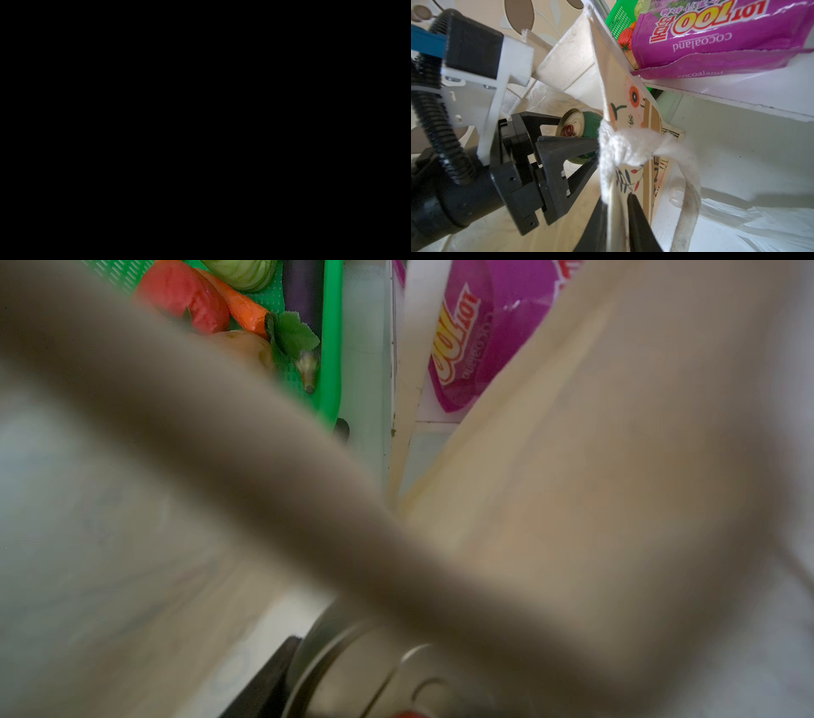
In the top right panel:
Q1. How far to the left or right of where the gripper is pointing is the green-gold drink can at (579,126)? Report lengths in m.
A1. For the green-gold drink can at (579,126): 0.043 m to the left.

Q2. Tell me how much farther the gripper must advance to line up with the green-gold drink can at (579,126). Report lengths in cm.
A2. The green-gold drink can at (579,126): 8.5 cm.

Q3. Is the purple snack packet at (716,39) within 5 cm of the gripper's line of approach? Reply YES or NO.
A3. NO

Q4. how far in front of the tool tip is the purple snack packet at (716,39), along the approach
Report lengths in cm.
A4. Looks like 6.6 cm.

